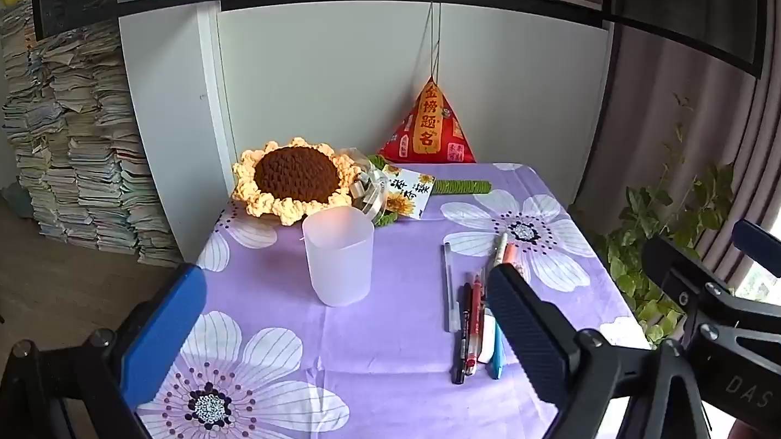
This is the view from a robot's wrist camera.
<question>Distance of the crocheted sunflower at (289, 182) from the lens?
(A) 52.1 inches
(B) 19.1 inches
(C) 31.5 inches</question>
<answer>B</answer>
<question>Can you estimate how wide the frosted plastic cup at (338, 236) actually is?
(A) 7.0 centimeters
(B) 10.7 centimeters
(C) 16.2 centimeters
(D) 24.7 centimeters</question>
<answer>A</answer>
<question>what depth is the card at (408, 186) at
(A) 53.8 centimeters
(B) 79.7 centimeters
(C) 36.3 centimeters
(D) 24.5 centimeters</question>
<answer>A</answer>
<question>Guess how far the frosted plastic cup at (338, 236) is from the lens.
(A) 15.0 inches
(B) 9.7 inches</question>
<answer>A</answer>
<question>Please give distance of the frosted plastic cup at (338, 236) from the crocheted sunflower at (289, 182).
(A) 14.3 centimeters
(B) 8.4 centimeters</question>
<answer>A</answer>
